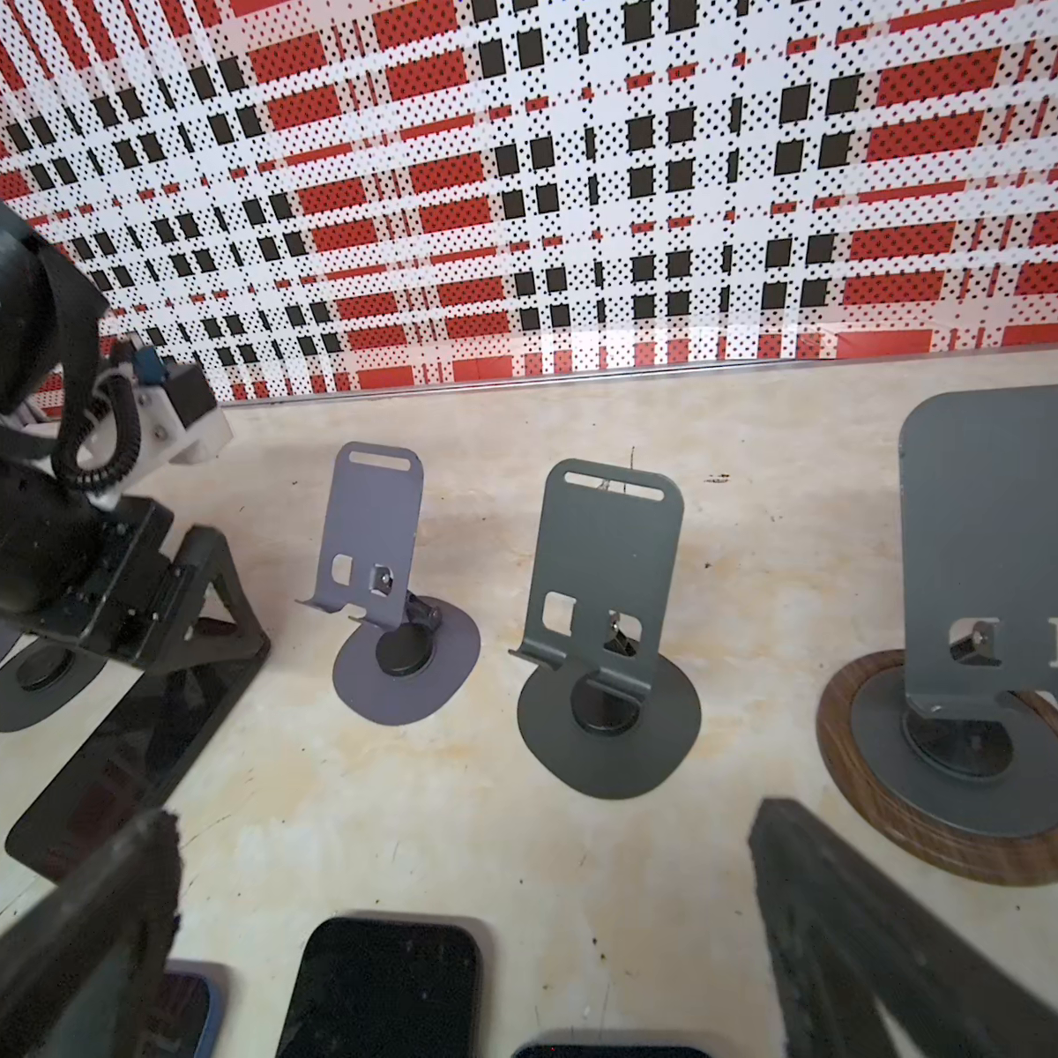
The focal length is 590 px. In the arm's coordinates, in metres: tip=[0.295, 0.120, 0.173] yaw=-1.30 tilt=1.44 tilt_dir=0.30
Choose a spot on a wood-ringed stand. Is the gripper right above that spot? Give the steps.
Wood-ringed stand: pixel (1021, 549)
Spot straight below the gripper: below the image
Gap right in the image ≈ 0.172 m
Gap up in the image ≈ 0.100 m
Image right, in the arm's axes = (cos(yaw), sin(yaw)) = (cos(-1.30), sin(-1.30)) = (0.267, -0.964)
Image up, in the arm's axes = (-sin(yaw), cos(yaw)) = (0.964, 0.267)
Move = gap right · image right + gap up · image up = 0.172 · (0.267, -0.964) + 0.100 · (0.964, 0.267) = (0.142, -0.139) m
Target = tip + move = (0.295, 0.120) + (0.142, -0.139) = (0.437, -0.019) m
Length of the move = √(0.142² + (-0.139)²) = 0.199 m
Lined up (within 0.02 m)? 0.199 ≥ 0.02, so no
